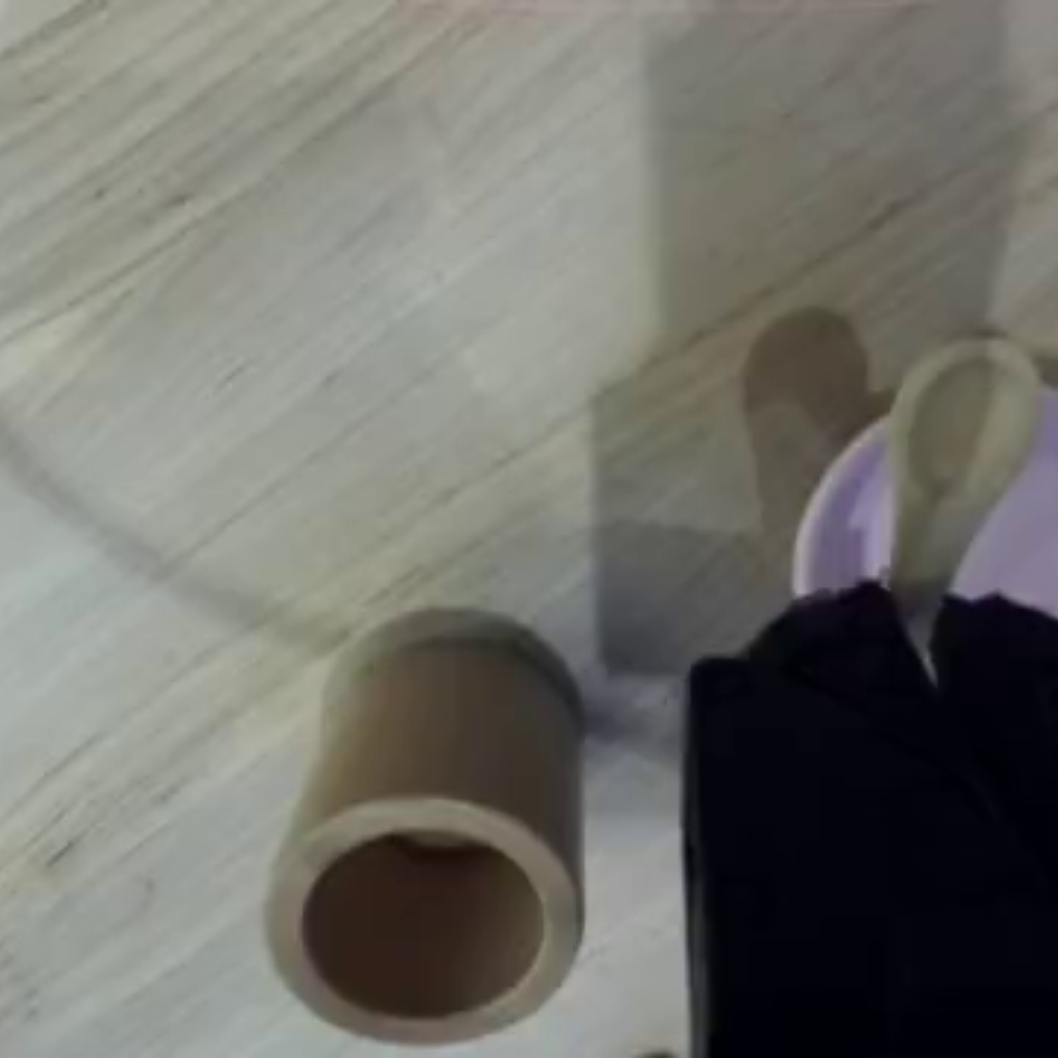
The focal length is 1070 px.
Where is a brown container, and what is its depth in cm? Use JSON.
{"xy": [427, 871], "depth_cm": 23.9}
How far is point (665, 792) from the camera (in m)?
0.258
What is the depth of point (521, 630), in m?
0.238
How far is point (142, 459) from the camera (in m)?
0.216
